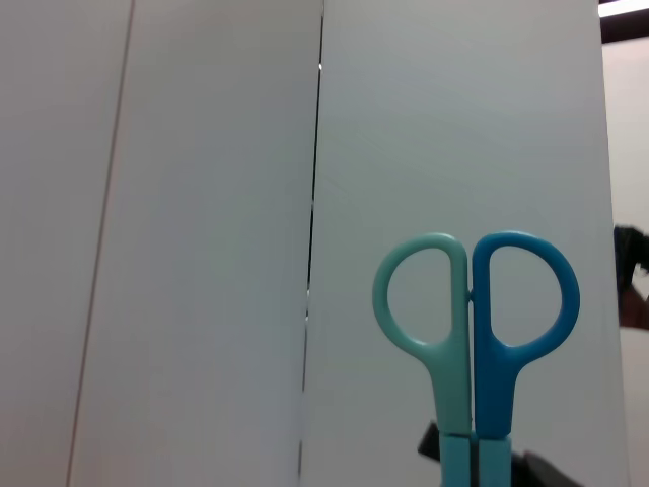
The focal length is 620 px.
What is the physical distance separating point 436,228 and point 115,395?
481mm

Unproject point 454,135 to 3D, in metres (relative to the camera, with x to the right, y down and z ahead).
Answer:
(0.191, -0.153, 0.858)

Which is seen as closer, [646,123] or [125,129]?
[125,129]

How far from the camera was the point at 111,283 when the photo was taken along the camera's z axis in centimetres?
51.8

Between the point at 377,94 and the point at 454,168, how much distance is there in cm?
16.4

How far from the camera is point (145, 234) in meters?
0.559

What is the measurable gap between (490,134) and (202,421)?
528mm

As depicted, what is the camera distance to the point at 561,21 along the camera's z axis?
852 mm

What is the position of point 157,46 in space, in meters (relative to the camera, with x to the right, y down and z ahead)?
(-0.149, -0.187, 0.583)

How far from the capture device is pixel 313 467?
0.812 metres

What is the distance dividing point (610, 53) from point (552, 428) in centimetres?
192.5

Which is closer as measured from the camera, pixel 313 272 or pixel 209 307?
pixel 209 307

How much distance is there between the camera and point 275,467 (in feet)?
2.498

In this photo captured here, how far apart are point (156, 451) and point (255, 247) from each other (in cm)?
26.4

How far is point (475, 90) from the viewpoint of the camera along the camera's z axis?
2.834 ft

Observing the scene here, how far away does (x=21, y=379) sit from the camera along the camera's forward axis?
435 millimetres

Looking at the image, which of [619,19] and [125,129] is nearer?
[125,129]

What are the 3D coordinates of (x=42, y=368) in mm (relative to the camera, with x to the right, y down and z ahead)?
(-199, 89, 452)

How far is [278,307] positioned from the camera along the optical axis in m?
0.785

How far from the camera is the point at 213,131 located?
0.665 meters

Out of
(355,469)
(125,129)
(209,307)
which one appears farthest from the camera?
(355,469)

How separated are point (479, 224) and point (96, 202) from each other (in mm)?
504

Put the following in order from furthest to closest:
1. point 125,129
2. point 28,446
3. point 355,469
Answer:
point 355,469 → point 125,129 → point 28,446
